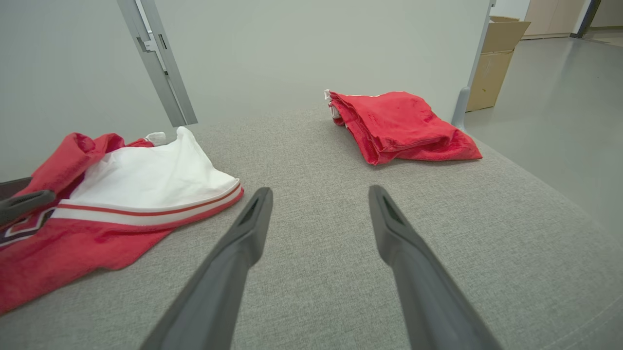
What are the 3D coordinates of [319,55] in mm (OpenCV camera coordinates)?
(26, -356, 718)

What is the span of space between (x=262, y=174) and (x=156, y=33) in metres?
0.572

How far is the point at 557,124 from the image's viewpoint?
1254 mm

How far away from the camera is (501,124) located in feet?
4.244

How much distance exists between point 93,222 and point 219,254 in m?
0.206

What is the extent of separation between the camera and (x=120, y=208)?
20.7 centimetres

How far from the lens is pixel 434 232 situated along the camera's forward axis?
0.720 ft

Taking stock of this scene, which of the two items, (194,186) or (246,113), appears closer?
(194,186)

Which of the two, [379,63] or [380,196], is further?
[379,63]

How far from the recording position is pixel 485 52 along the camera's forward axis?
119.9 centimetres

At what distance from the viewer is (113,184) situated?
8.64 inches

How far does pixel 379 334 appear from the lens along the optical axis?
0.164 meters

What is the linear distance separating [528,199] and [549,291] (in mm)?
107

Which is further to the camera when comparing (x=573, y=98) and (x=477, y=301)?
(x=573, y=98)

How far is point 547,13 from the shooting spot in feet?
9.043

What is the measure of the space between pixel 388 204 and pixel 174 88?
2.496ft

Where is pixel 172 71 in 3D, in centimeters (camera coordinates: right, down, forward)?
(-37.9, -28.2, 65.0)

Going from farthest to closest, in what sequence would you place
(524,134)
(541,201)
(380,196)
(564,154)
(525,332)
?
(524,134)
(564,154)
(541,201)
(525,332)
(380,196)

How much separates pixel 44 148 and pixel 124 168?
2.471 ft

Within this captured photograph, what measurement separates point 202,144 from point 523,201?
0.409 m

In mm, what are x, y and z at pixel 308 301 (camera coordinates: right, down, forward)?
(-1, 96, 180)

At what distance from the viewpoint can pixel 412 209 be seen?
0.786ft

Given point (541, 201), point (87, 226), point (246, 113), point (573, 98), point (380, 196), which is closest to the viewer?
point (380, 196)
